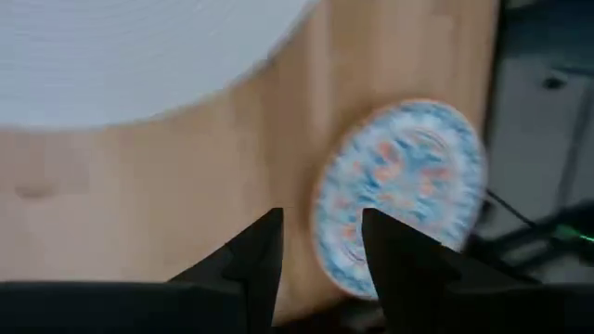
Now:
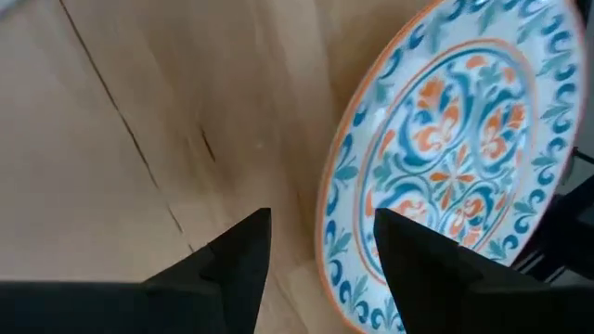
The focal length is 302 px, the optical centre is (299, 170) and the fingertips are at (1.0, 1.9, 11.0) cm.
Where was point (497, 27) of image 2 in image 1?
[424, 121]
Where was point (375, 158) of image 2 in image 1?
[349, 178]
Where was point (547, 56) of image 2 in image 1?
[457, 141]
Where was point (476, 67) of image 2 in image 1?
[413, 140]
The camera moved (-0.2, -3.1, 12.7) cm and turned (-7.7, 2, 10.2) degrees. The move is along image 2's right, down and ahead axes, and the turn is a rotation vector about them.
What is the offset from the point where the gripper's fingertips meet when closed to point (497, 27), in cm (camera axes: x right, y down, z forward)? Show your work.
Same point in image 1: (424, 121)
Lens distortion: small
Without the rotation = (424, 121) rotated by (7.7, -2, -10.2) degrees = (402, 58)
Shift in x = 402 - 497 = -95 px
Pixels from centre = 402 - 299 = 103 px
Depth = (focal length × move right - pixels from centre × move ahead) / shift = (302 × (-0.2) - 103 × 12.7) / (-95) = (-60.4 - 1308.1) / (-95) = -1368.5 / (-95) = 14.4 cm
Right of the camera ≈ 9.6 cm
Down from the camera ≈ -6.9 cm
Offset = (right, down, depth) - fingertips = (9.6, -6.9, 14.4) - (1.0, 1.9, 11.0) = (8.6, -8.8, 3.4) cm
Between the fingers? no
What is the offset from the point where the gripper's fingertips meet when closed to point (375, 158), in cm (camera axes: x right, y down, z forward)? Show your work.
Same point in image 1: (349, 178)
Lens distortion: small
Without the rotation = (349, 178) rotated by (7.7, -2, -10.2) degrees = (336, 129)
Shift in x = 336 - 375 = -39 px
Pixels from centre = 336 - 299 = 37 px
Depth = (focal length × move right - pixels from centre × move ahead) / shift = (302 × (-0.2) - 37 × 12.7) / (-39) = (-60.4 - 469.9) / (-39) = -530.3 / (-39) = 13.6 cm
Right of the camera = (x - centre x) × depth / focal length = (375 - 299) × 13.6 / 302 = 3.4 cm
Down from the camera = (y - centre y) × depth / focal length = (158 - 170) × 13.6 / 302 = -0.5 cm
Offset = (right, down, depth) - fingertips = (3.4, -0.5, 13.6) - (1.0, 1.9, 11.0) = (2.4, -2.4, 2.6) cm
Between the fingers? no
